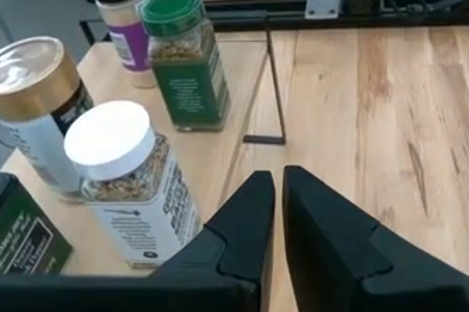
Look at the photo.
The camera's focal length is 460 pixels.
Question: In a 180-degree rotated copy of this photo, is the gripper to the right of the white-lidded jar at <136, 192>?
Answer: no

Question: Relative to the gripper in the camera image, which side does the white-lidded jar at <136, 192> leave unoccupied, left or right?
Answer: right

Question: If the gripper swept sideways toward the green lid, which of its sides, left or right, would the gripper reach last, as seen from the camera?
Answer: left

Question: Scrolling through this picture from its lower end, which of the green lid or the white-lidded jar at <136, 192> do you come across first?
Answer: the white-lidded jar

